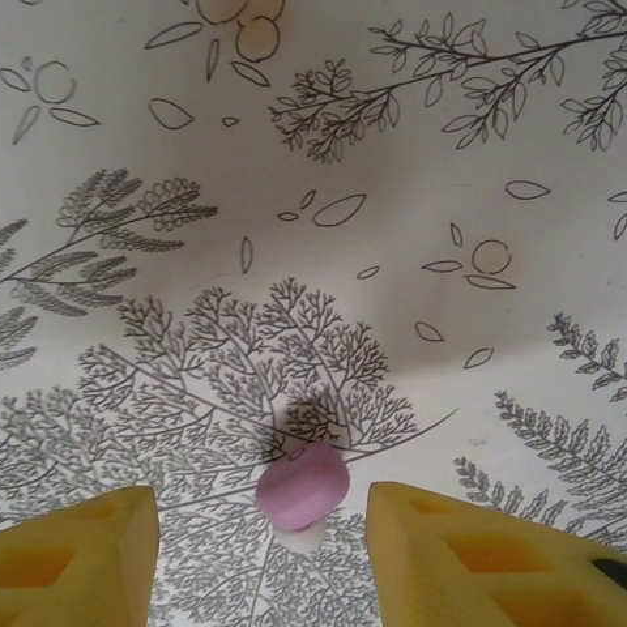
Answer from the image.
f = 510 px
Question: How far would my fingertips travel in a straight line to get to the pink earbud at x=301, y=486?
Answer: 1.6 cm

